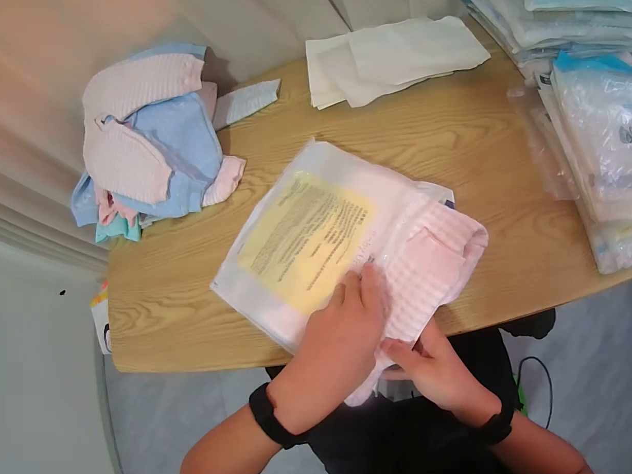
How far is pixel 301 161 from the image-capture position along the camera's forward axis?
1.572 ft

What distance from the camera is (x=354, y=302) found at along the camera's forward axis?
0.32m

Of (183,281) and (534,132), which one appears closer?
(534,132)

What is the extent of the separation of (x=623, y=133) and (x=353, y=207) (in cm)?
44.1

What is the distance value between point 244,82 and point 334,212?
0.47 metres

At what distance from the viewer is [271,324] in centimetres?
41.4

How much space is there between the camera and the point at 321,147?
18.48 inches

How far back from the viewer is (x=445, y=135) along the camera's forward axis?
42.8 cm

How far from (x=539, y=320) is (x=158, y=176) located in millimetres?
723

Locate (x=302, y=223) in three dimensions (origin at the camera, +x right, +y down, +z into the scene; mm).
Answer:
(-20, -19, 442)

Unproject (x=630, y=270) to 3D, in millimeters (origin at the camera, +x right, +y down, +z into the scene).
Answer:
(421, 42, 265)

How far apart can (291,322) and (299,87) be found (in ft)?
1.46

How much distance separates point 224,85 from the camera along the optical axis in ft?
2.21

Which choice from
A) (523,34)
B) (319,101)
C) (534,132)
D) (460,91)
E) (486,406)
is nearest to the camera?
(486,406)

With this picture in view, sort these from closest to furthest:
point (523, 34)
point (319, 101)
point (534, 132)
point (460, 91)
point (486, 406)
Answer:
1. point (486, 406)
2. point (523, 34)
3. point (534, 132)
4. point (460, 91)
5. point (319, 101)

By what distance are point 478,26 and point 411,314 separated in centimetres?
58.4

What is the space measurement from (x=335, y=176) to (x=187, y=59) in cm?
40.8

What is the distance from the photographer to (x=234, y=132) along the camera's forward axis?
1.994 ft

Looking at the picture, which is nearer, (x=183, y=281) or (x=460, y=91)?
(x=460, y=91)

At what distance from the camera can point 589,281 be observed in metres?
0.29

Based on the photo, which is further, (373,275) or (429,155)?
(429,155)

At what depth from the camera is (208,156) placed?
0.55 metres

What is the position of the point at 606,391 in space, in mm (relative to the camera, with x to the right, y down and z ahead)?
(973, 545, 634)
